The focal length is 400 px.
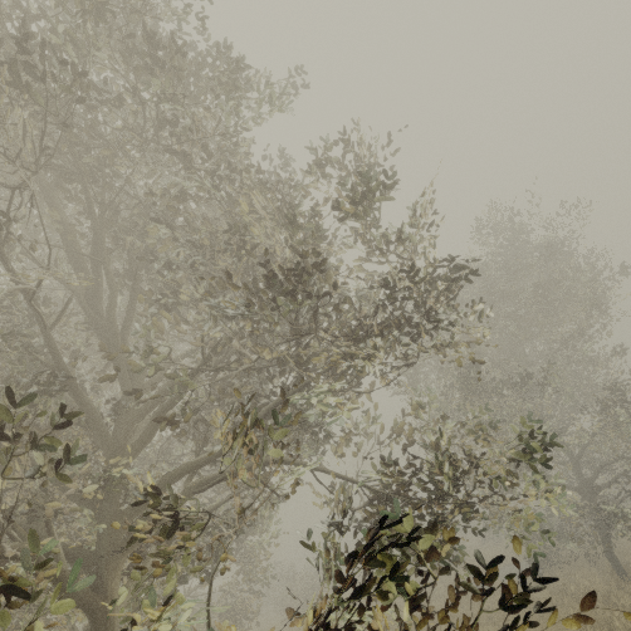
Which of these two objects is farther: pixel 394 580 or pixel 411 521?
pixel 411 521

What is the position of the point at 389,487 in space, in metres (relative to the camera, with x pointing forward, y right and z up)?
(7.74, 1.46, -3.38)

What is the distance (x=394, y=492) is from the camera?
24.6 feet

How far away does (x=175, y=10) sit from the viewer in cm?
544

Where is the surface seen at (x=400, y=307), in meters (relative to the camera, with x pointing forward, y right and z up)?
(7.10, 1.52, 0.13)

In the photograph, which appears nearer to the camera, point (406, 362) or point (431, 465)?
point (406, 362)

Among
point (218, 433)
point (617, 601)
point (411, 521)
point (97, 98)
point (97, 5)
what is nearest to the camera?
point (218, 433)

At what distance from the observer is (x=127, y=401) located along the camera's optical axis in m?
7.19

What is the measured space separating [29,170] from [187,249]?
7.39 ft

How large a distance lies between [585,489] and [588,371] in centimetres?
590

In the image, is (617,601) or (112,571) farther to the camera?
(617,601)

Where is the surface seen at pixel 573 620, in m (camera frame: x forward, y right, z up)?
(2.72, 1.84, -2.16)

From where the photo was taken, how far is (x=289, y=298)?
5.98 meters

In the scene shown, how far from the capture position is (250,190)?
7.40 m

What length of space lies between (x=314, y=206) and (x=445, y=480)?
196 inches

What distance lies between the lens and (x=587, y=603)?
2778mm

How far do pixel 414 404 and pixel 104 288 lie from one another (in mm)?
9253

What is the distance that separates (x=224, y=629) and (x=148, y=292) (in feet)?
19.2

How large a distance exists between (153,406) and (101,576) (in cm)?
271

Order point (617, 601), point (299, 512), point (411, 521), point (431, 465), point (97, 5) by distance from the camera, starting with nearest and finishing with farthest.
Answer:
point (411, 521) → point (97, 5) → point (431, 465) → point (617, 601) → point (299, 512)

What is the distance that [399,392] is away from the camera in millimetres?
17687

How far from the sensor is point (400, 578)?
2.84m

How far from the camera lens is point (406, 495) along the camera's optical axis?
737 cm
